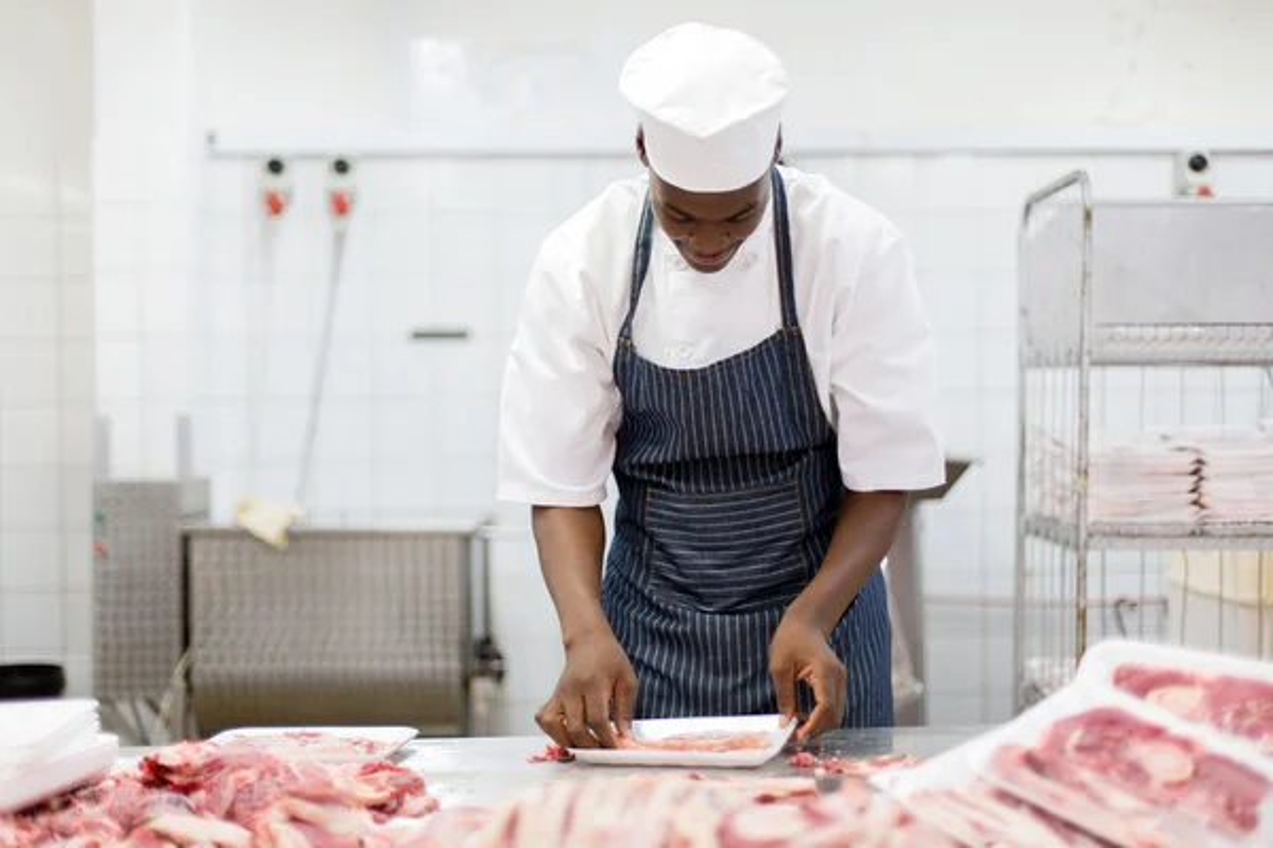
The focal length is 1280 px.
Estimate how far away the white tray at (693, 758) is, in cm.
158.5
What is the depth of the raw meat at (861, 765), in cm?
157.6
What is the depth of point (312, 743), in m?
1.725
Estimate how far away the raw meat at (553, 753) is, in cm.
165.3
